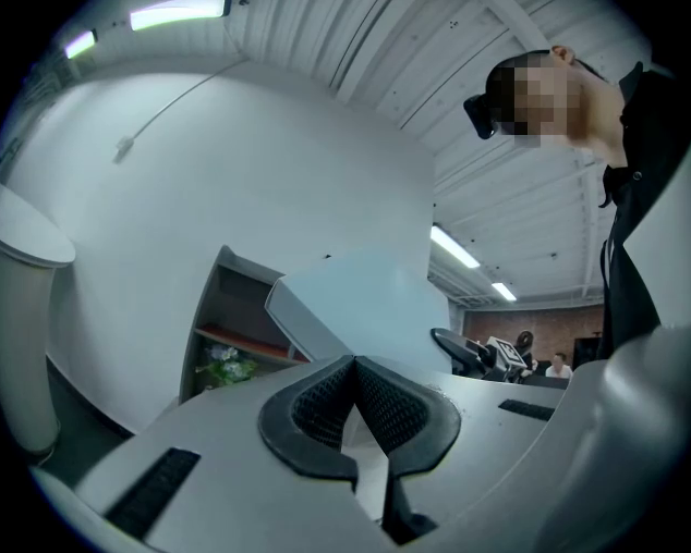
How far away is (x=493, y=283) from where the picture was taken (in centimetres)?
265.7

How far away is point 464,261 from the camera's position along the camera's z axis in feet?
6.99

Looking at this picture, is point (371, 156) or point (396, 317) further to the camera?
point (371, 156)

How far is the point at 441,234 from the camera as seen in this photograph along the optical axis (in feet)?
5.77

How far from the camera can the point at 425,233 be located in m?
1.02

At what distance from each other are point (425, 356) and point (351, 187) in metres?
0.87

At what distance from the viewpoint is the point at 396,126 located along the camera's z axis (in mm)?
1132

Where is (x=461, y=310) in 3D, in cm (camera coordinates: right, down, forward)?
(385.3, 115.1, 474.7)

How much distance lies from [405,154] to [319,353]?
1.51 metres

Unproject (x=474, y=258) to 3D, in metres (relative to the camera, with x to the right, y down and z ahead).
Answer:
(1.866, -0.259, 2.012)

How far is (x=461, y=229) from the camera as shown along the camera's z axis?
212.5 centimetres

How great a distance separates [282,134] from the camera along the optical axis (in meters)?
0.70

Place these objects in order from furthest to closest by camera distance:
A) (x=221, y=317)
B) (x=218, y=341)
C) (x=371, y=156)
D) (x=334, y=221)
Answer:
(x=371, y=156)
(x=334, y=221)
(x=221, y=317)
(x=218, y=341)

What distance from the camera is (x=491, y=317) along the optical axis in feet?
13.06

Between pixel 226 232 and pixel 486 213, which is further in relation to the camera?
pixel 486 213

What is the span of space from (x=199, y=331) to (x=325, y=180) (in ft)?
2.72

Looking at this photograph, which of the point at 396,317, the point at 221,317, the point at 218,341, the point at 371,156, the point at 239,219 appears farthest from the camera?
the point at 371,156

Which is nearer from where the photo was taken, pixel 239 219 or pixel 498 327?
pixel 239 219

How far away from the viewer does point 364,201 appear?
0.85m

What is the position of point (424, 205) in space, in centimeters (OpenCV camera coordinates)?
(57.0, -51.8, 106.7)

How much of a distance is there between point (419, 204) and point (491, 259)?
2.67 meters

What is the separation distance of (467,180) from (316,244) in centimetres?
183.9

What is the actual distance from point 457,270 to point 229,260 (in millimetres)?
3894
